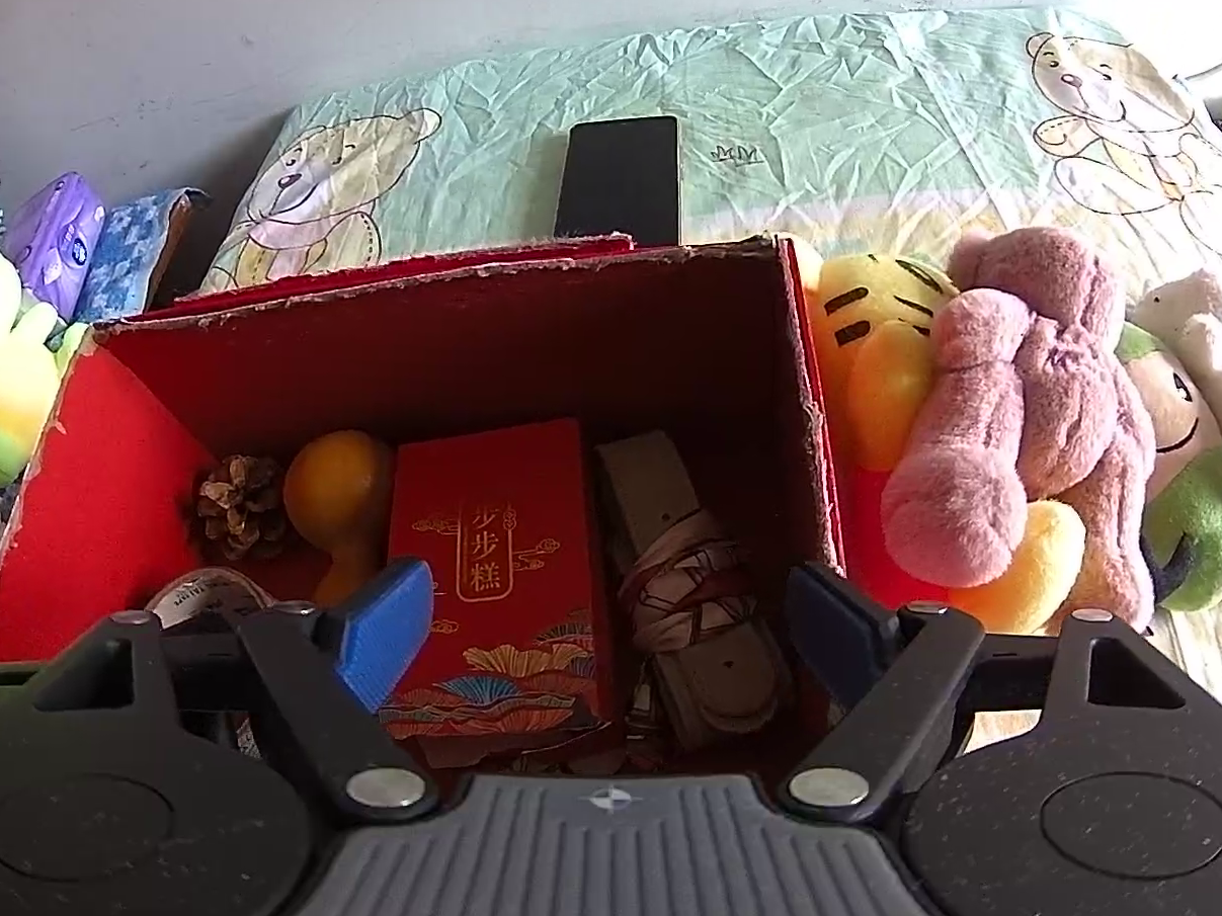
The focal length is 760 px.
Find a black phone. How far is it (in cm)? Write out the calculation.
Position in the image: (623, 178)
Endpoints: (560, 184), (682, 179)
Size in the image = sqrt((682 - 560)**2 + (184 - 179)**2) = 122 px
True size ~ 7.6 cm
Distance from the camera = focal length * true size / size in the image = 760 * 7.6 / 122 = 47.3 cm
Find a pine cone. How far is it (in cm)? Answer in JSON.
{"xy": [241, 507], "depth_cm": 32.0}
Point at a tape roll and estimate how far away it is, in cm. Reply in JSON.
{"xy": [202, 598], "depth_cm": 28.5}
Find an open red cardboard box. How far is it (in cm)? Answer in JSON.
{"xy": [106, 436], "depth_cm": 28.0}
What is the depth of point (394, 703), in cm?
24.6
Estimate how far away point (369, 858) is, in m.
0.046
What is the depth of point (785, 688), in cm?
24.9
